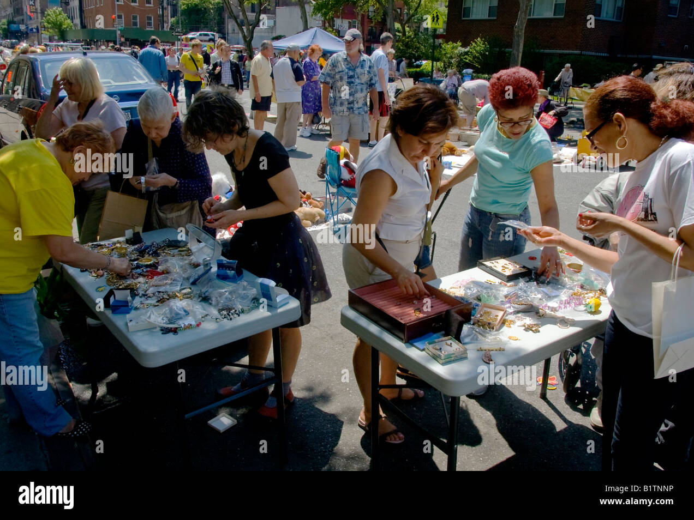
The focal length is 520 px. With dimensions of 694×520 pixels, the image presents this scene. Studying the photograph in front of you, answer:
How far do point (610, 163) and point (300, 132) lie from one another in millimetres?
10004

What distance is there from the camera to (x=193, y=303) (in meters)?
2.35

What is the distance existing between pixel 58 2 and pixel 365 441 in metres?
61.4

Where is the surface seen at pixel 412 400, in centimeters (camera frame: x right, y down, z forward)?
(40, 86, 315)

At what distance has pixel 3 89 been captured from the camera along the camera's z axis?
850 cm

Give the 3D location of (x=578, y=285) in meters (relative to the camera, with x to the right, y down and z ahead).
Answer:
(1.18, 0.13, 2.65)

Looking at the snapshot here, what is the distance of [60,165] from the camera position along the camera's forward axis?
7.78 feet

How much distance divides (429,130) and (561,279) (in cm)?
111

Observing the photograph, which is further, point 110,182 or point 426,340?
point 110,182

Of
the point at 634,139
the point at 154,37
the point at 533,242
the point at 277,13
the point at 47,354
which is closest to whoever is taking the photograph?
the point at 634,139

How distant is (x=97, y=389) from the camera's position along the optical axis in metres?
3.25

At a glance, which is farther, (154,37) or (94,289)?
(154,37)

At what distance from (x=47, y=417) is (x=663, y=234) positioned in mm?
2870

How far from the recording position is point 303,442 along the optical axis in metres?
2.83

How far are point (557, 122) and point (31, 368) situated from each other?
10890 mm

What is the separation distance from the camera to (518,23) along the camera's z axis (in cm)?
1525

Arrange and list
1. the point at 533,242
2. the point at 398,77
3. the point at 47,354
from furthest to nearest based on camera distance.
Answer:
the point at 398,77 > the point at 47,354 > the point at 533,242

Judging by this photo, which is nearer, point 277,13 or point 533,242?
point 533,242

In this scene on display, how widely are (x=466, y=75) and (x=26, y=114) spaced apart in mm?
15545

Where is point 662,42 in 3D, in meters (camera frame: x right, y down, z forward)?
(14.32, -9.87, 23.50)

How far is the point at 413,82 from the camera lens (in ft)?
67.3

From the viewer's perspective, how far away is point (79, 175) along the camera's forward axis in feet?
7.95

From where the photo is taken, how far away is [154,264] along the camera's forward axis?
9.23 ft
